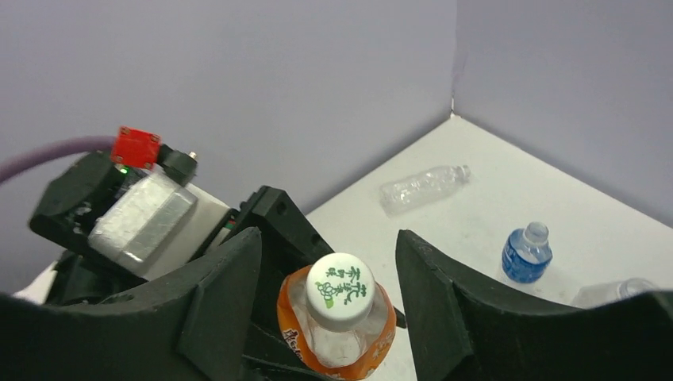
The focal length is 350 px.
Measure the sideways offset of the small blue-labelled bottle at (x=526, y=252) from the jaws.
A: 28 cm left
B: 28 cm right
B
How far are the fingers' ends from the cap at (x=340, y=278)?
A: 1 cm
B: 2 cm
B
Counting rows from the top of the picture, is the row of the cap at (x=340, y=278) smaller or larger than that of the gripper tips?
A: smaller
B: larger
B
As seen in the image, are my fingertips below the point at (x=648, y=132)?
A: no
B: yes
B
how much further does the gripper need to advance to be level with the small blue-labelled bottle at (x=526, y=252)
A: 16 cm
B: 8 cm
A
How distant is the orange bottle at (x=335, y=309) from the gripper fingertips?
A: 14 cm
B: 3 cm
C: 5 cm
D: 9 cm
B
